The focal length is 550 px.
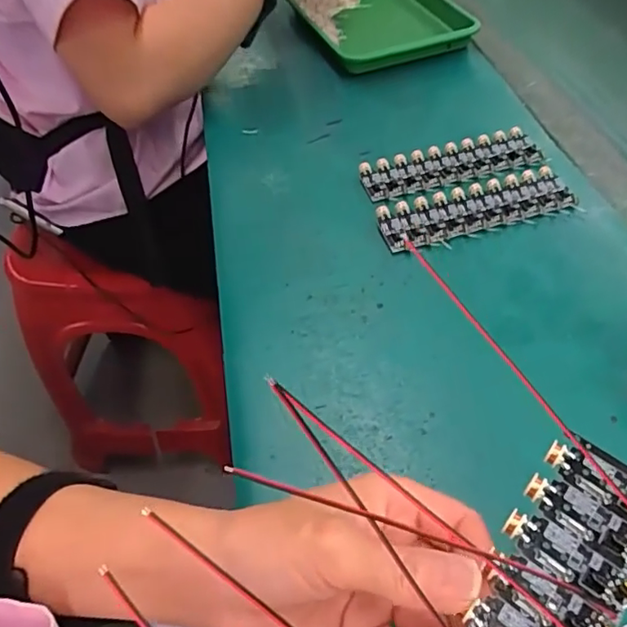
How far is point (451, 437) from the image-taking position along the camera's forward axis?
29.8 centimetres

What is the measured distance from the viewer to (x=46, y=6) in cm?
44.8

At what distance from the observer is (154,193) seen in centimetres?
67.5

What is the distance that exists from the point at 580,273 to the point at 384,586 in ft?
0.90

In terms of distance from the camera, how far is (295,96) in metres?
0.56

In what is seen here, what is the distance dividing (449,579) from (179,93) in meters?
0.50

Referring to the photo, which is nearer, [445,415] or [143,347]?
[445,415]

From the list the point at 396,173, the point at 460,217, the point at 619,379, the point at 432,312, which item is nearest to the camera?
the point at 619,379

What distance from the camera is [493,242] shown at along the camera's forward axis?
1.298 feet

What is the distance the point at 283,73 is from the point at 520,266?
0.36 metres

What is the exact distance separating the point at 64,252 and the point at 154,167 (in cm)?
22.8

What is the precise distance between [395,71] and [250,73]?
159mm

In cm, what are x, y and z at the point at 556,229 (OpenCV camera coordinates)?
(18.5, -6.4, 39.9)

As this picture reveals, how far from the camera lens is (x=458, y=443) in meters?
0.29

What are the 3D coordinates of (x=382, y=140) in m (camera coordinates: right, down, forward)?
(0.063, -0.157, 0.491)

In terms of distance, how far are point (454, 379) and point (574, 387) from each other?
2.79 inches

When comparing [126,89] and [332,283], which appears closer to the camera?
[332,283]

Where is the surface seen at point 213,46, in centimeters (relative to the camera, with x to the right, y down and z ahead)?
(-9.0, -24.6, 51.4)

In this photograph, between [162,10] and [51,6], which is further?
[162,10]

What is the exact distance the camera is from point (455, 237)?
0.40 m

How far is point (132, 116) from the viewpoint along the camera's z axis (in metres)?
0.55

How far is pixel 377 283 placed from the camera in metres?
0.38

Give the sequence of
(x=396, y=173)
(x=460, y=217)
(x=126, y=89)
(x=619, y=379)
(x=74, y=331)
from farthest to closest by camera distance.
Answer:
1. (x=74, y=331)
2. (x=126, y=89)
3. (x=396, y=173)
4. (x=460, y=217)
5. (x=619, y=379)
